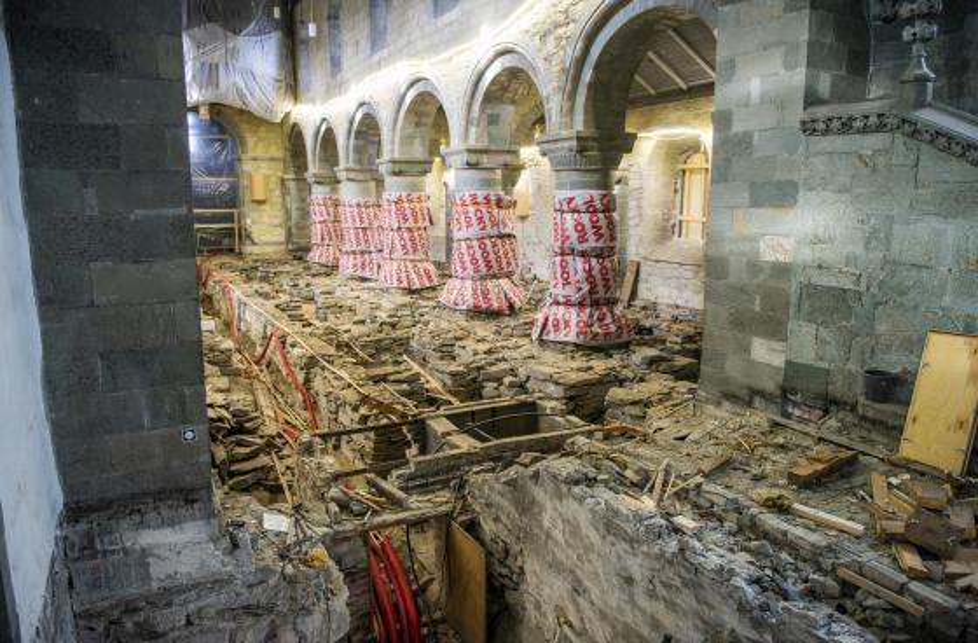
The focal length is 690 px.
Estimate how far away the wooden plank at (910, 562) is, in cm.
391.7
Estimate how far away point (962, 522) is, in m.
4.219
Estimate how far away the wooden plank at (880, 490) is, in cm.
487.1
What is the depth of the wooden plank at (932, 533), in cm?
399.6
